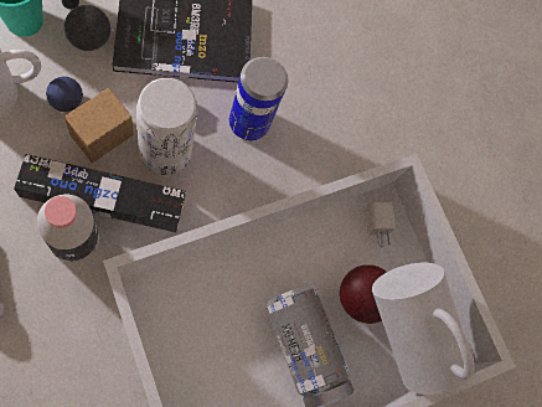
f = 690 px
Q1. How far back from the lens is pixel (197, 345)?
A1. approx. 0.795 meters

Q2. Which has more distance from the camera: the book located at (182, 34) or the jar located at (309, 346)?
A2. the book

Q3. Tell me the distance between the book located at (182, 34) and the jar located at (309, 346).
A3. approx. 0.421 meters

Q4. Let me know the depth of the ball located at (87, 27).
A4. approx. 0.822 meters

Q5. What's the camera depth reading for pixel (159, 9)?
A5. approx. 0.886 meters

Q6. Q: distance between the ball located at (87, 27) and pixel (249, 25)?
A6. approx. 0.210 meters

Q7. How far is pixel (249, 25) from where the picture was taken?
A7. approx. 0.900 meters

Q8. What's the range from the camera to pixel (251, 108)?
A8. approx. 0.777 meters

